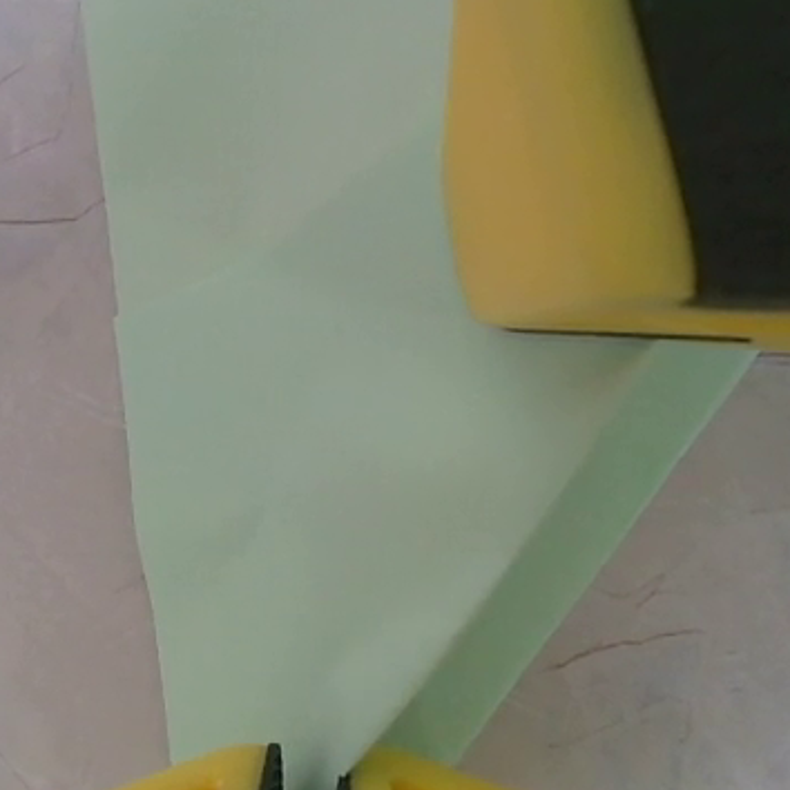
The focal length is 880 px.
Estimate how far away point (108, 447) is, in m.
0.116
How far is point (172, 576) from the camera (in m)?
0.112
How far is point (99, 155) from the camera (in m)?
0.119
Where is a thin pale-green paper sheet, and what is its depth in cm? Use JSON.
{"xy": [382, 485], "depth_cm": 10.5}
